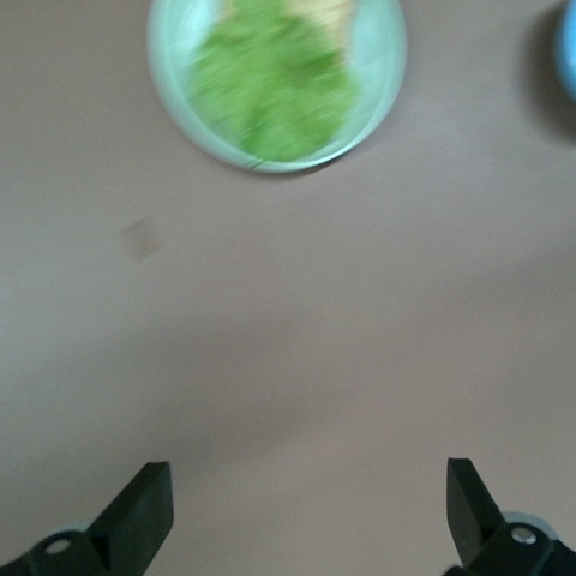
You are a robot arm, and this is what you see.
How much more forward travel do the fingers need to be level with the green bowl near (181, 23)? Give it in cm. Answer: Around 23.3 cm.
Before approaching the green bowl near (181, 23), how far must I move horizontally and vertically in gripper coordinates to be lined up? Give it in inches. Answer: 4.7 in to the left, 10.3 in up.
